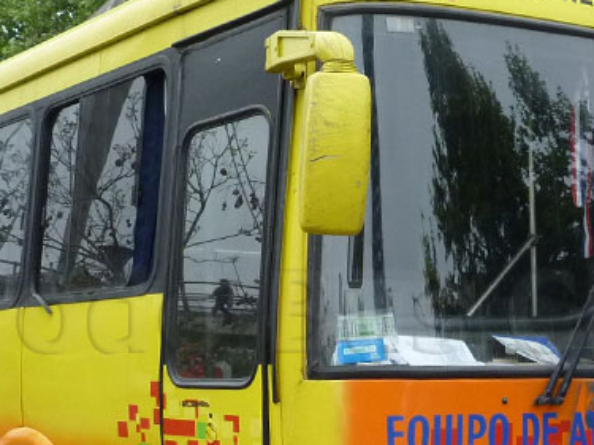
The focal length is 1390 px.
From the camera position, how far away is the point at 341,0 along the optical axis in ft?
15.1

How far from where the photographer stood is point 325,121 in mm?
4024

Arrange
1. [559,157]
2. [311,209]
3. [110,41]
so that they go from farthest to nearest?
[110,41] > [559,157] > [311,209]

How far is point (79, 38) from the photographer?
6.21 metres

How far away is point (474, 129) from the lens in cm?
463

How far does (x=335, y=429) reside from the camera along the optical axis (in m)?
4.22

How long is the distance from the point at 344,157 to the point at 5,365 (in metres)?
2.89

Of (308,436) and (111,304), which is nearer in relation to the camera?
(308,436)

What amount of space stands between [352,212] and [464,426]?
0.82 m

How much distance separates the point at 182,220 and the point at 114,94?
912 millimetres

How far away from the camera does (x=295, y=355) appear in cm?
436

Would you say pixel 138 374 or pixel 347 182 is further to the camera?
pixel 138 374

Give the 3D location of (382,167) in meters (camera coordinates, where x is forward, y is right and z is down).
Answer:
(4.44, 0.27, -0.18)

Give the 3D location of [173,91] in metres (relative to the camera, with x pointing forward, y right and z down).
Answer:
(5.38, -0.48, -0.50)

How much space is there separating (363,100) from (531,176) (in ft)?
2.86

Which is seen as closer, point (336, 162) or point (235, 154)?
point (336, 162)

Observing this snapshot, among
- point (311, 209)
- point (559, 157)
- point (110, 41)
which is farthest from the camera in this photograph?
point (110, 41)

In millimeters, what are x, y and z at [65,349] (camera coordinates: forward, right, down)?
(5845, -978, 535)

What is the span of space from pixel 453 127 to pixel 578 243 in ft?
1.94

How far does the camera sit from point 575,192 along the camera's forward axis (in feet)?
15.6

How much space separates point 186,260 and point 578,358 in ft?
4.87

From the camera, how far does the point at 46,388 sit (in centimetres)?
595

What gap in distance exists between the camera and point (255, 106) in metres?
4.82
